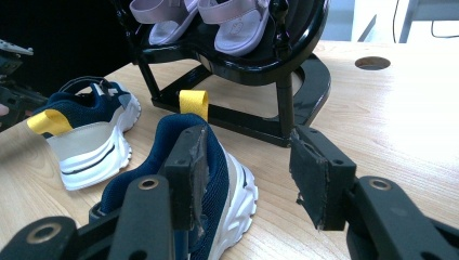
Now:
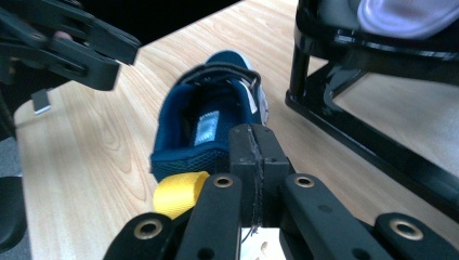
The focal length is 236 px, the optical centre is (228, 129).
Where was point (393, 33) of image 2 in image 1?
[159, 43]
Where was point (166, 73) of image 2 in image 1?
hidden
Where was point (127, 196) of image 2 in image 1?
[39, 179]
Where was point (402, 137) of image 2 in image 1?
[216, 102]
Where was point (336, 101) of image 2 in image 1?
hidden
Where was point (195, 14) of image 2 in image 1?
[106, 74]
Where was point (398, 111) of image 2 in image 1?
[217, 91]
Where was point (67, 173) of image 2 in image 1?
out of view
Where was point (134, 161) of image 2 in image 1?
[47, 161]
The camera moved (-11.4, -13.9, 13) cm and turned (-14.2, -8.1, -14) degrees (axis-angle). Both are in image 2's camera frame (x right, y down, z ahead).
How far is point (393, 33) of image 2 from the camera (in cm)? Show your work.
Same point in image 1: (159, 43)
Lens distortion: small
Without the rotation = (159, 43) rotated by (14.2, 8.1, 14) degrees = (220, -40)
Shift in x = 220 − 393 = -173 px
Pixels from centre = 220 − 228 = -8 px
Depth = (focal length × move right − pixels from centre × move ahead) ÷ shift = (236 × (-11.4) − (-8) × 13) ÷ (-173) = (-2690.4 − (-104)) ÷ (-173) = -2586.4 ÷ (-173) = 15.0 cm
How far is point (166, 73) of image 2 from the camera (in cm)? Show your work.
Same point in image 1: hidden, so can't triangulate
Depth by eye ≈ 34.2 cm
